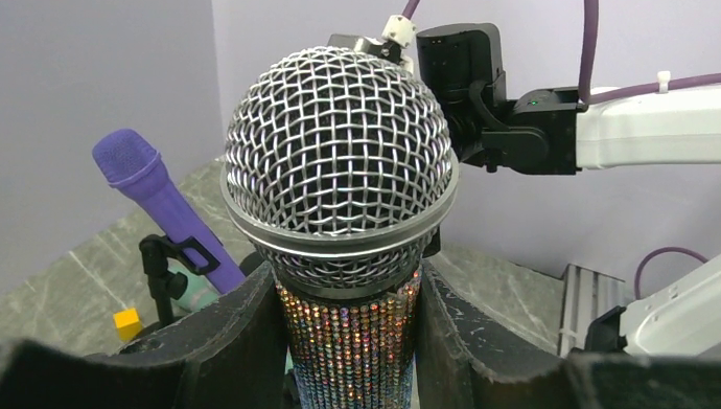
closer one? the surface at [653, 278] / the surface at [96, 295] The surface at [96, 295]
I'd like the distance from the camera to the surface at [80, 275]. I need it in inches. 25.4 in
What's the distance from my viewpoint to the surface at [608, 9]? I need it in inches. 22.1 in
By what amount is the surface at [478, 275] deeper than the surface at [24, 69]? I need it in inches. 6.6 in
what depth is the surface at [153, 125] at
I need it in inches. 30.1 in
